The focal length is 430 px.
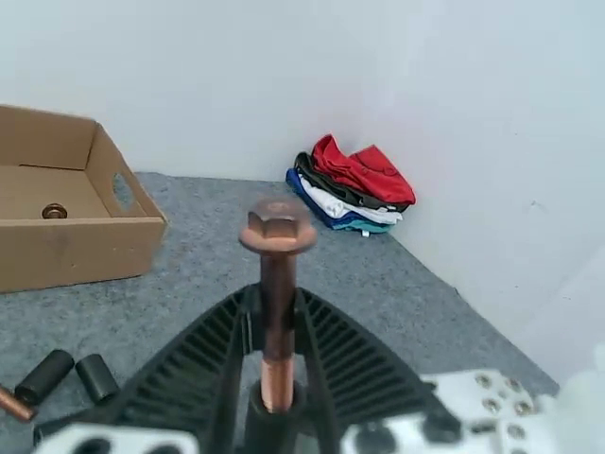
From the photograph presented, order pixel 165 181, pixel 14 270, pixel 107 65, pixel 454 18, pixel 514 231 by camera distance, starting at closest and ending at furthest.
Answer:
pixel 14 270 → pixel 107 65 → pixel 165 181 → pixel 514 231 → pixel 454 18

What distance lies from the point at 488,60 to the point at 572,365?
45.6 centimetres

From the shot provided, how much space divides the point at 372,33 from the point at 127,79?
0.384 meters

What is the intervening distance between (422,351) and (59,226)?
0.408m

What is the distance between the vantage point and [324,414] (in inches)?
3.28

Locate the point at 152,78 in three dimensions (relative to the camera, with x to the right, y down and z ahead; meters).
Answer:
(-0.175, -0.174, 0.504)

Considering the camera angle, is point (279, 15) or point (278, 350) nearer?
point (278, 350)

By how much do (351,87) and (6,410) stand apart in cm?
62.9

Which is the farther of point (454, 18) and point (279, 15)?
point (454, 18)

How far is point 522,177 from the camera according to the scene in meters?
0.621

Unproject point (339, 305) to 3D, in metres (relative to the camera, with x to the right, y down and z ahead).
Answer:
(0.047, 0.095, 0.514)

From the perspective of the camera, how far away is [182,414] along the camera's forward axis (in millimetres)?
83

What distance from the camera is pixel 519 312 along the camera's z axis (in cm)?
63.6

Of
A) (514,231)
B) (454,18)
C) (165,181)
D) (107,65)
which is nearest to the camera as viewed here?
(107,65)

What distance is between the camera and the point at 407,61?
2.434 feet

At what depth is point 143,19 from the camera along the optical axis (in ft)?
1.500

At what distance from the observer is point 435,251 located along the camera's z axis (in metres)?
0.724

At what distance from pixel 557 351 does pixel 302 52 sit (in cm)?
55.6

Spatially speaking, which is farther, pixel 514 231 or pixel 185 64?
pixel 514 231

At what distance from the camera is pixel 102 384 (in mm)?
285

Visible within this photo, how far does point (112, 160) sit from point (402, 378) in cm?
43.8

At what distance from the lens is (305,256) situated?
57.6cm

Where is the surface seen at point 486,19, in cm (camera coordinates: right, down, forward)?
(27.9, -31.2, 64.5)
